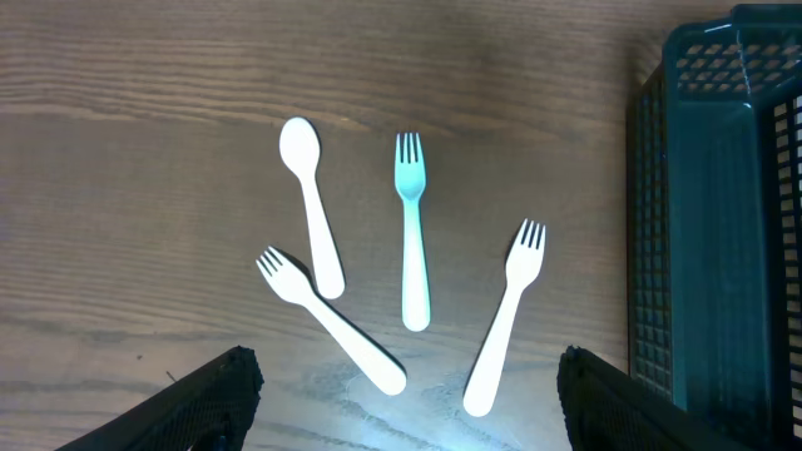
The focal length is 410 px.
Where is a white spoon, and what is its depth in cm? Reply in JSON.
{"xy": [298, 144], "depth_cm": 35.2}
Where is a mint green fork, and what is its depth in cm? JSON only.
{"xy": [410, 169], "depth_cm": 33.9}
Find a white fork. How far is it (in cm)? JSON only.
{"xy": [524, 261], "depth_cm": 32.4}
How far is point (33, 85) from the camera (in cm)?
38.2
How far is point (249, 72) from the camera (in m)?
0.368
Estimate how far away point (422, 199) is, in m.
0.342
